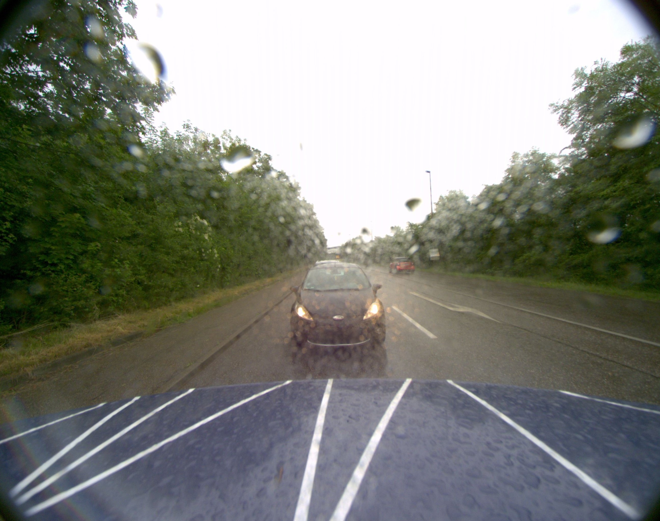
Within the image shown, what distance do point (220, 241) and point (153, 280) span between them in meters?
4.31

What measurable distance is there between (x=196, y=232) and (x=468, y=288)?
42.2ft

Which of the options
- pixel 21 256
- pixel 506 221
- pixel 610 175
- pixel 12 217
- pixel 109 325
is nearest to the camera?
pixel 12 217

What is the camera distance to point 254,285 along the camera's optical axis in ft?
48.1

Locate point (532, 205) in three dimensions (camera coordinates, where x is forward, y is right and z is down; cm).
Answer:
(1341, 1161, -335)

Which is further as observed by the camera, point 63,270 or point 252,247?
point 252,247

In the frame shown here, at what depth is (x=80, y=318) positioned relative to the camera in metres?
4.81

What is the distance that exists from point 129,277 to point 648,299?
50.3ft

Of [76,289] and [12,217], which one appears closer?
[12,217]

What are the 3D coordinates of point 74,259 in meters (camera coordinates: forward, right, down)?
(4.75, -5.27, -0.08)

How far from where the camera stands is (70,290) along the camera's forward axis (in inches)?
180

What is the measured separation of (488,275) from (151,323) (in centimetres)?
1649

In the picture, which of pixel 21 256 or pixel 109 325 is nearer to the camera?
pixel 21 256

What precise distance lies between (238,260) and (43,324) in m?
8.72

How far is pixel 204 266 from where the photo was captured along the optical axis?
946cm

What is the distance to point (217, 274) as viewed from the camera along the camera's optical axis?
10.4m

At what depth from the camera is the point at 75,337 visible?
4613mm

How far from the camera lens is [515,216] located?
1476cm

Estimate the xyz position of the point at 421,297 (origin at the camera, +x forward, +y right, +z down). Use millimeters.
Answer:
(9256, 3585, 1379)

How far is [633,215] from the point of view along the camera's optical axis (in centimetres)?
780

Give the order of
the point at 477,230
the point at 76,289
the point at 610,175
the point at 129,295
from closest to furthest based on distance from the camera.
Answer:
the point at 76,289 → the point at 129,295 → the point at 610,175 → the point at 477,230

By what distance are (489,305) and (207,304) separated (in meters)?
9.36

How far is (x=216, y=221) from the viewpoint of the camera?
12013mm
